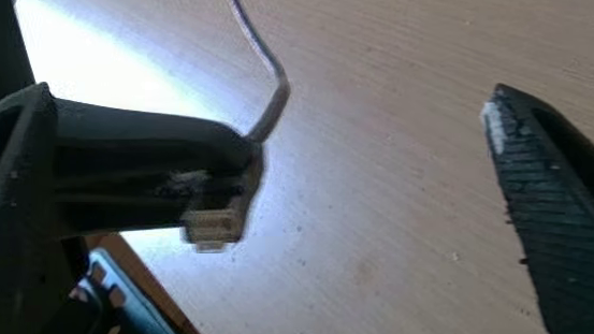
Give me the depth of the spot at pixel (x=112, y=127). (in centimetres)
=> 17.8 centimetres.
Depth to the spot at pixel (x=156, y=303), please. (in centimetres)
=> 70.7 centimetres.
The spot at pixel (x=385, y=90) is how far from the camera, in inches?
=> 21.4 inches.
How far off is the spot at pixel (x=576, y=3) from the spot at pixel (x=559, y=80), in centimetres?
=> 5.3 centimetres.
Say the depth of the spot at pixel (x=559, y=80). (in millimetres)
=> 451 millimetres.
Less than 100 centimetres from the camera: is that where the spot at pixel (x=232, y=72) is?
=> Yes.
